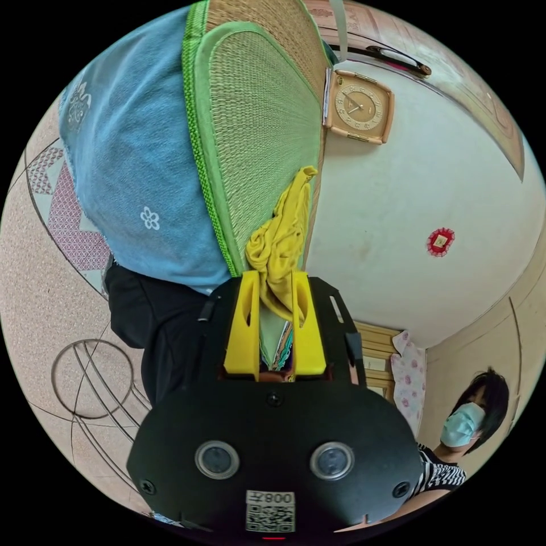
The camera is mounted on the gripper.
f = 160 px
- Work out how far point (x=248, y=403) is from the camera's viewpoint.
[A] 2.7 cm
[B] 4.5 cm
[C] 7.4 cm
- [B] 4.5 cm
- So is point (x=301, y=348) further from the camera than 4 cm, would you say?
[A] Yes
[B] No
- [A] Yes
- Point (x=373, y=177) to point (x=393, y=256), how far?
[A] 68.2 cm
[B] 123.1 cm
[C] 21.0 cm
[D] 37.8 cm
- [A] 68.2 cm
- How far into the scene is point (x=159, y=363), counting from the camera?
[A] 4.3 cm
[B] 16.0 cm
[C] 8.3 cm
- [B] 16.0 cm
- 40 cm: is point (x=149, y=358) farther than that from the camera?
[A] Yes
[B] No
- [B] No
